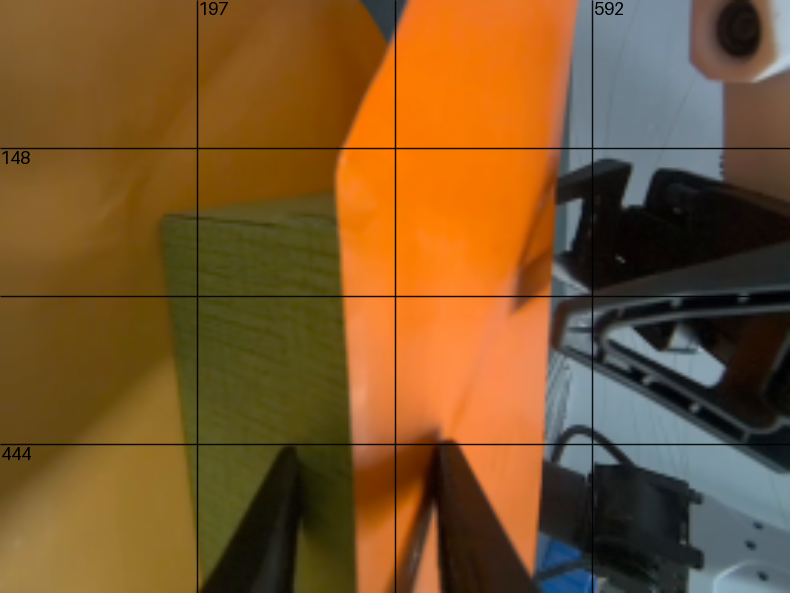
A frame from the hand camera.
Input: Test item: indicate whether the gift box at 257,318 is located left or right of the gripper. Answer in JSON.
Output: {"answer": "left"}
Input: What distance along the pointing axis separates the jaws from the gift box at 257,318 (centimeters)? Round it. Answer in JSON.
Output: {"answer_cm": 1}
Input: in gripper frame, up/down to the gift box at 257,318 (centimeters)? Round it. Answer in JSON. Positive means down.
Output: {"down_cm": -3}
